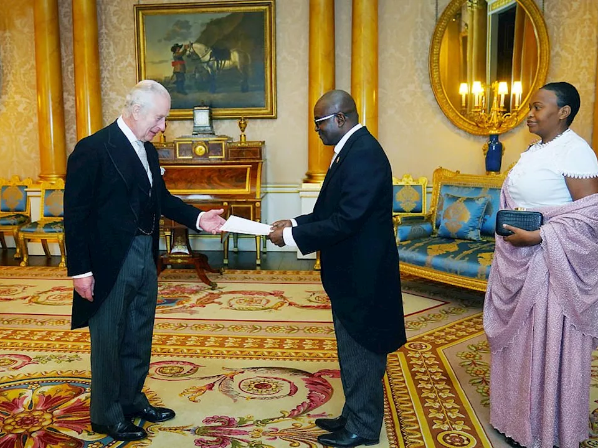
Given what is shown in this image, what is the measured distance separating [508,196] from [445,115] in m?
4.82

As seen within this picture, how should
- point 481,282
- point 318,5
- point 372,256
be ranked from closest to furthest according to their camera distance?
point 372,256 → point 481,282 → point 318,5

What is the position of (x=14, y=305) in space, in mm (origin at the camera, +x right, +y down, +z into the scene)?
(-2402, 687, 4945)

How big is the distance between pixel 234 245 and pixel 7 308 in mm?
3087

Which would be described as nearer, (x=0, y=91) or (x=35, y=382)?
(x=35, y=382)

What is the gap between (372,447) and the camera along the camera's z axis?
8.67 feet

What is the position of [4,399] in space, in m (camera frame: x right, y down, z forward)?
(-1.55, 0.92, 3.07)

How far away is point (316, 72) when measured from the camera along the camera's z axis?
22.7 ft

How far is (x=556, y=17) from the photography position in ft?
23.0

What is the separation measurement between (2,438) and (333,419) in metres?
1.52

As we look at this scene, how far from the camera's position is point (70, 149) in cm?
766

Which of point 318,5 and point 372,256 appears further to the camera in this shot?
point 318,5

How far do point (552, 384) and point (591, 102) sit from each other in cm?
559

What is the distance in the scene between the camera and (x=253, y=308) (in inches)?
191

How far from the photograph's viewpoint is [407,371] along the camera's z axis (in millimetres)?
3523

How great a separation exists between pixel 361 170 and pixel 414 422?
1.29 meters

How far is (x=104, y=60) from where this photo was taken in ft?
24.7

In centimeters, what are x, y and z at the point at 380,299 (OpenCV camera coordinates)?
(33, 31, 247)

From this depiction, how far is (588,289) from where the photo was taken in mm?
2446

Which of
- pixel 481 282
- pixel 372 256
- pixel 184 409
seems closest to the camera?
pixel 372 256

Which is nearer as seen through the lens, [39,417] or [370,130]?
[39,417]

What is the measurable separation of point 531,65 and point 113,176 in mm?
5885

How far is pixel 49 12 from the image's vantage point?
7138 millimetres
